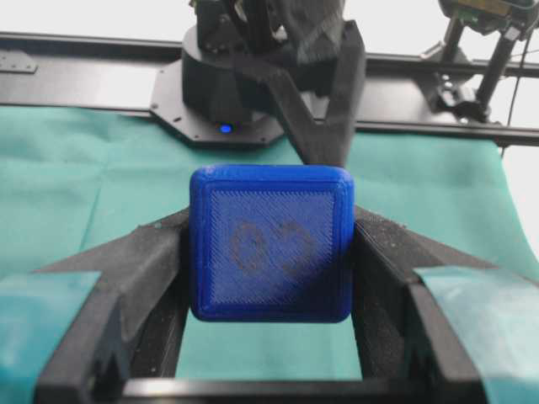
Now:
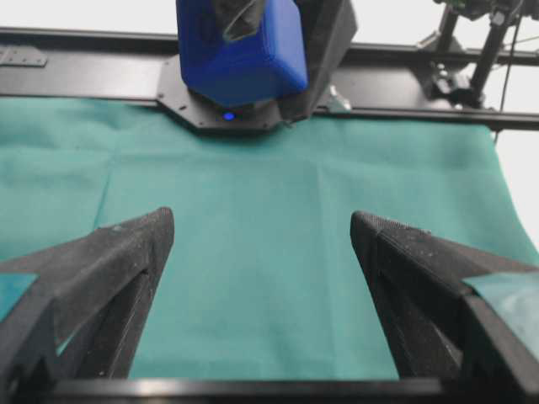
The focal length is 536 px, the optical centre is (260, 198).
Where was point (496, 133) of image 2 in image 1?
[502, 149]
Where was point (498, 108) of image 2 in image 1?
[505, 123]
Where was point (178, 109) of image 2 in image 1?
[173, 121]
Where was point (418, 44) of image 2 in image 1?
[423, 54]
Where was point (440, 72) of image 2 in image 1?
[445, 84]
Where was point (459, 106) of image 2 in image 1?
[464, 120]
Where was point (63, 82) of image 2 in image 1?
[53, 90]
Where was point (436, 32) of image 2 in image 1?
[441, 42]
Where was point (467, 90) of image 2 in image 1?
[473, 103]
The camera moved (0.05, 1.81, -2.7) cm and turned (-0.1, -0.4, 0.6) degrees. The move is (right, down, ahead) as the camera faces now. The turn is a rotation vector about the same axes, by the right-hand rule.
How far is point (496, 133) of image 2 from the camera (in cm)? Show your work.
Same point in image 1: (502, 149)
Lens distortion: small
Without the rotation = (502, 149) rotated by (0.1, 0.4, -0.6) degrees = (506, 145)
Shift in y = 145 - 133 = 12 px
Pixels from centre = 145 - 198 = -53 px
Depth = (focal length · move down - pixels from centre · move ahead) / shift = (536 · 1.81 - (-53) · (-2.7)) / 12 = (970.16 - 143.1) / 12 = 827.06 / 12 = 68.9 cm
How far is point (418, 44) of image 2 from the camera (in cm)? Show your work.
Same point in image 1: (423, 54)
Lens distortion: small
Without the rotation = (423, 54) rotated by (0.1, 0.4, -0.6) degrees = (426, 51)
Shift in x = 426 - 418 = 8 px, too small to triangulate
Estimated depth ≈ 80.2 cm
